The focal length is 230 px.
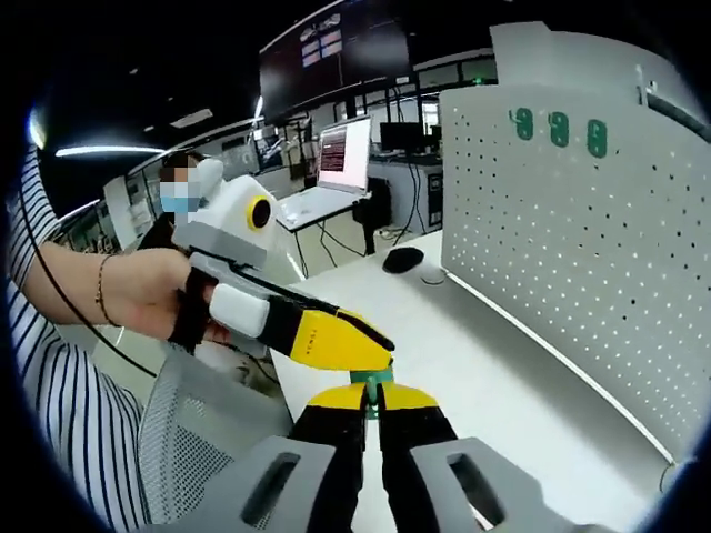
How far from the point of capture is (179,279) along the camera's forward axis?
12.1 centimetres

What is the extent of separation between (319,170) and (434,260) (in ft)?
1.98

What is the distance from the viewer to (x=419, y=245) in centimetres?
61.8

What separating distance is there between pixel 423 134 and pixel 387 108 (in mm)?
2135

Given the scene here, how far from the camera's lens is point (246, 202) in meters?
0.14

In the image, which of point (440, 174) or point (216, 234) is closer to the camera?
point (216, 234)

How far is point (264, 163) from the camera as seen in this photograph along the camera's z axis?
3.95 meters

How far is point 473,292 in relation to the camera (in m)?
0.43

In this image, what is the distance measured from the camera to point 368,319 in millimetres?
411

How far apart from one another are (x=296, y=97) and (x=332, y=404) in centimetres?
81.1

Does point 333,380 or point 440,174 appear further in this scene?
point 440,174

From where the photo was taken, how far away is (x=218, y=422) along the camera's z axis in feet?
0.61

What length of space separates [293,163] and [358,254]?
2998 millimetres

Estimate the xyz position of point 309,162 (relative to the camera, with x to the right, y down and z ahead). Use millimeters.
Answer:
(-1129, -2071, 3967)

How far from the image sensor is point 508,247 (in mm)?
321

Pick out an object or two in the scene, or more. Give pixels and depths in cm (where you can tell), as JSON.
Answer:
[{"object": "laptop", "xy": [339, 167], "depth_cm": 73.5}, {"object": "grey mesh chair", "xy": [189, 444]}, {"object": "black computer mouse", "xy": [402, 259], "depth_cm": 54.5}, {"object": "white perforated mounting plate", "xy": [578, 244]}]

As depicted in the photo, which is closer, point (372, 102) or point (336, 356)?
point (336, 356)

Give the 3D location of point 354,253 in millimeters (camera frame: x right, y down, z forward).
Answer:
(-136, -179, 2191)
